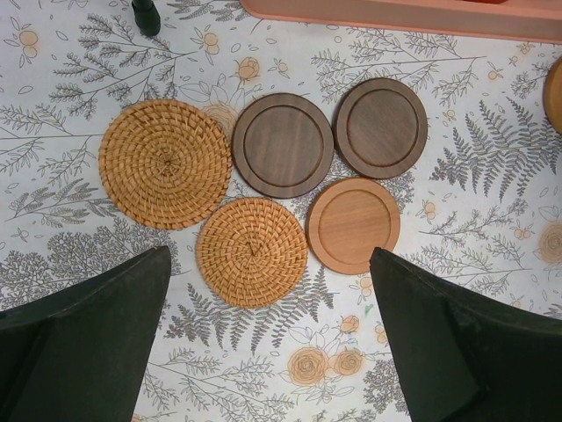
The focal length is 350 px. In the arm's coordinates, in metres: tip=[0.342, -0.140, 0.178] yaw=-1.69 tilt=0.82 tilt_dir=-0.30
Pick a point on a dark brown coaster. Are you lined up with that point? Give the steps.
Dark brown coaster: at (282, 138)
Going straight down, the gripper lands at: (240, 222)
Error right in the picture ≈ 0.035 m
Error up in the picture ≈ 0.072 m
Picture right, in the arm's axes = (cos(yaw), sin(yaw)) = (cos(-1.69), sin(-1.69)) = (-0.119, -0.993)
Picture up, in the arm's axes = (-sin(yaw), cos(yaw)) = (0.993, -0.119)
Move = error right × picture right + error up × picture up = 0.035 × (-0.119, -0.993) + 0.072 × (0.993, -0.119) = (0.067, -0.043) m
Goal = tip + move = (0.342, -0.140) + (0.067, -0.043) = (0.409, -0.183) m
Distance to move = √(0.067² + (-0.043)²) = 0.080 m
Lined up (within 0.02 m)? 0.080 ≥ 0.02, so no
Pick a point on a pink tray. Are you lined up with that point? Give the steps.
Pink tray: at (514, 19)
Going straight down, the gripper lands at: (240, 222)
Error right in the picture ≈ 0.230 m
Error up in the picture ≈ 0.174 m
Picture right, in the arm's axes = (cos(yaw), sin(yaw)) = (cos(-1.69), sin(-1.69)) = (-0.119, -0.993)
Picture up, in the arm's axes = (-sin(yaw), cos(yaw)) = (0.993, -0.119)
Move = error right × picture right + error up × picture up = 0.230 × (-0.119, -0.993) + 0.174 × (0.993, -0.119) = (0.145, -0.249) m
Goal = tip + move = (0.342, -0.140) + (0.145, -0.249) = (0.487, -0.389) m
Distance to move = √(0.145² + (-0.249)²) = 0.288 m
Lined up (within 0.02 m)? 0.288 ≥ 0.02, so no
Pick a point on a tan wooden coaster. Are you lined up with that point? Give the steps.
Tan wooden coaster: at (354, 217)
Going straight down, the gripper lands at: (240, 222)
Error right in the picture ≈ 0.103 m
Error up in the picture ≈ 0.003 m
Picture right, in the arm's axes = (cos(yaw), sin(yaw)) = (cos(-1.69), sin(-1.69)) = (-0.119, -0.993)
Picture up, in the arm's axes = (-sin(yaw), cos(yaw)) = (0.993, -0.119)
Move = error right × picture right + error up × picture up = 0.103 × (-0.119, -0.993) + 0.003 × (0.993, -0.119) = (-0.009, -0.103) m
Goal = tip + move = (0.342, -0.140) + (-0.009, -0.103) = (0.333, -0.243) m
Distance to move = √((-0.009)² + (-0.103)²) = 0.103 m
Lined up (within 0.02 m)? 0.103 ≥ 0.02, so no
